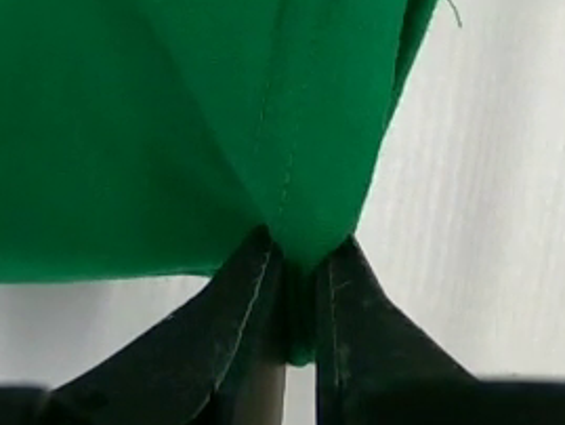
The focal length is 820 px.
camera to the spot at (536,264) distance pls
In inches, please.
I'd estimate 10.5 inches.

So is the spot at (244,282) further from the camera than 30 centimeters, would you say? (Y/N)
N

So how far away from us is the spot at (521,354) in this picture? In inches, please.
It's roughly 10.7 inches from the lens.

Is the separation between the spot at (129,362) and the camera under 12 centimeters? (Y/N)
Y

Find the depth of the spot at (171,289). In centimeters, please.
Its depth is about 23.0 centimeters.

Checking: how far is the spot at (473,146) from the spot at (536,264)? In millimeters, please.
They're about 47 millimeters apart.

